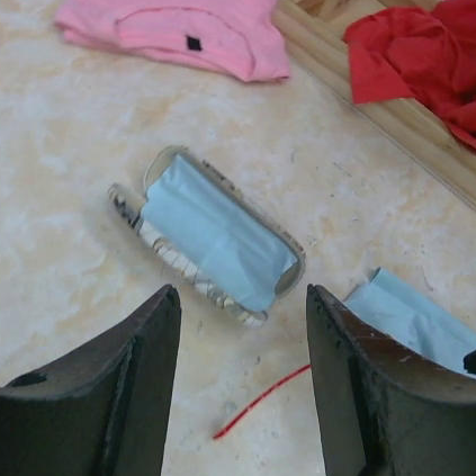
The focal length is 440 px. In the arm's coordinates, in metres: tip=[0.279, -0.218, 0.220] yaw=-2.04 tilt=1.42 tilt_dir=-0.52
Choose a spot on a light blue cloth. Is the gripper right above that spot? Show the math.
Light blue cloth: pixel (236, 252)
Spot straight below the gripper: (175, 405)
Gap right in the image ≈ 0.041 m
Gap up in the image ≈ 0.123 m
Image right, in the arm's axes = (cos(yaw), sin(yaw)) = (cos(-2.04), sin(-2.04)) = (-0.452, -0.892)
Image up, in the arm's axes = (-sin(yaw), cos(yaw)) = (0.892, -0.452)
Move = gap right · image right + gap up · image up = 0.041 · (-0.452, -0.892) + 0.123 · (0.892, -0.452) = (0.091, -0.092) m
Goal = tip + move = (0.279, -0.218) + (0.091, -0.092) = (0.370, -0.310) m
Length of the move = √(0.091² + (-0.092)²) = 0.129 m
Lined up (within 0.02 m)? 0.129 ≥ 0.02, so no
